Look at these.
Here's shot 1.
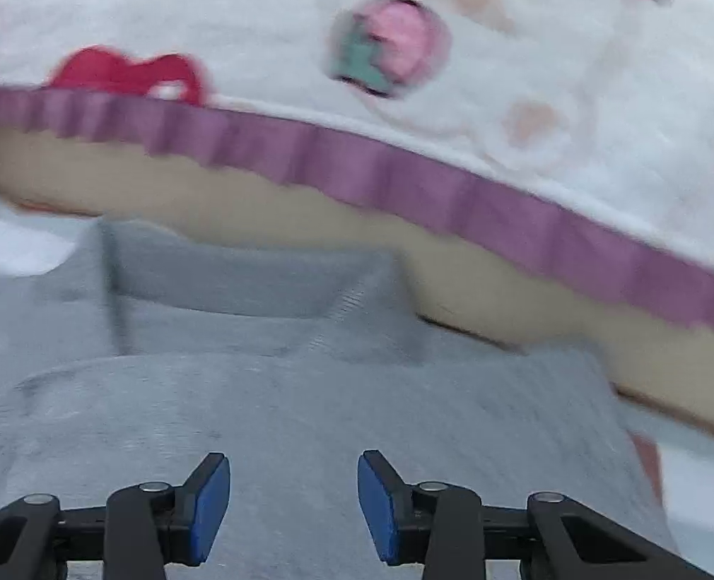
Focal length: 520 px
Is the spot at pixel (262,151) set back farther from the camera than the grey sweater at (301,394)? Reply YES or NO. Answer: YES
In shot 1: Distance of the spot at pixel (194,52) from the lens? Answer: About 35.4 cm.
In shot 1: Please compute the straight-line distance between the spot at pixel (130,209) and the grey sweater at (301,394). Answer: Around 27.0 cm, point to point.
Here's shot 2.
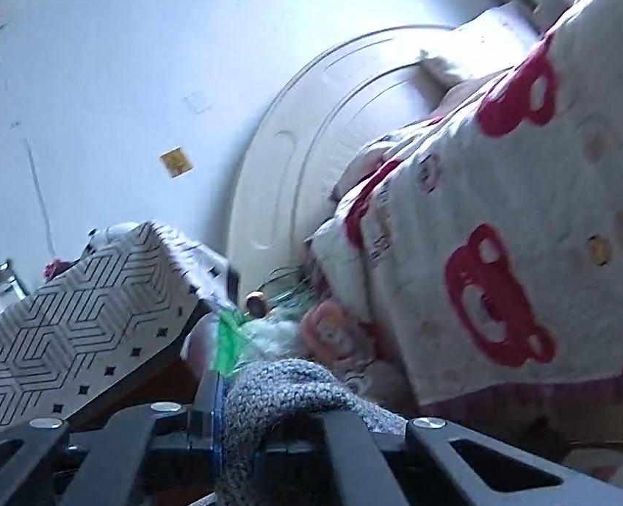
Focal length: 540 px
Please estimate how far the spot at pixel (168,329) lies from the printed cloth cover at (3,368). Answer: It comes to 28.0 cm.
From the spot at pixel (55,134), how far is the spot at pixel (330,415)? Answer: Best guess: 173.2 cm.
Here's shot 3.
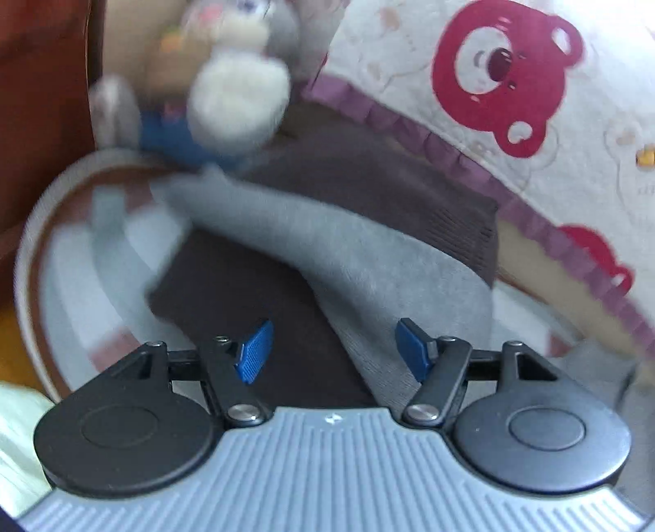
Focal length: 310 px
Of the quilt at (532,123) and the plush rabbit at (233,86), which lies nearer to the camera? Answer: Going with the plush rabbit.
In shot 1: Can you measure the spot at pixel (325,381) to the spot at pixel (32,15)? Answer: About 43.0 cm, straight-line.
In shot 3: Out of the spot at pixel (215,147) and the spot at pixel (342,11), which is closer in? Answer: The spot at pixel (215,147), I think.
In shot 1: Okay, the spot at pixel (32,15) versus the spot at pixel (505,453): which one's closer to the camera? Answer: The nearer one is the spot at pixel (505,453).
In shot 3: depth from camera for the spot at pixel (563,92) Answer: Depth: 27.7 cm.
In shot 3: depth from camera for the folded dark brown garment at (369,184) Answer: Somewhere near 28.3 cm.
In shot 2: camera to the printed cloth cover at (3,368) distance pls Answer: Close to 75.8 cm.
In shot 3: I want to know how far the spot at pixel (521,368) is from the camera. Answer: I'd say 8.2 cm.
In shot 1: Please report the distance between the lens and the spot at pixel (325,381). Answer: The camera is 29.3 cm from the spot at pixel (325,381).
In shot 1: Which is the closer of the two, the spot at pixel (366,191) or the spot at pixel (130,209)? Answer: Pretty sure it's the spot at pixel (366,191).
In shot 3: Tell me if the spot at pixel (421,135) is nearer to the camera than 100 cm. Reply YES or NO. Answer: YES
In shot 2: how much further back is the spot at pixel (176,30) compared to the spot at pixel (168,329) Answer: 94.6 cm, approximately.
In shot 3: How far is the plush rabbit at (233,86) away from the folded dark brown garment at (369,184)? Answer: Looks like 18.3 cm.
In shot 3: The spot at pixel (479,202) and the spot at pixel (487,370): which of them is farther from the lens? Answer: the spot at pixel (479,202)
